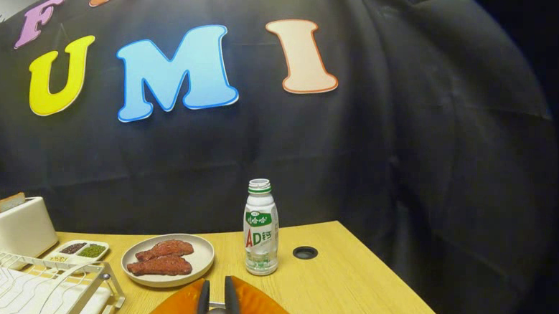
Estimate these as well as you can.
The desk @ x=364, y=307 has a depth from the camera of 27 cm.
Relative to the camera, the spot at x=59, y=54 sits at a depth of 46 cm.
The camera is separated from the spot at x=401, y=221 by 67 cm.
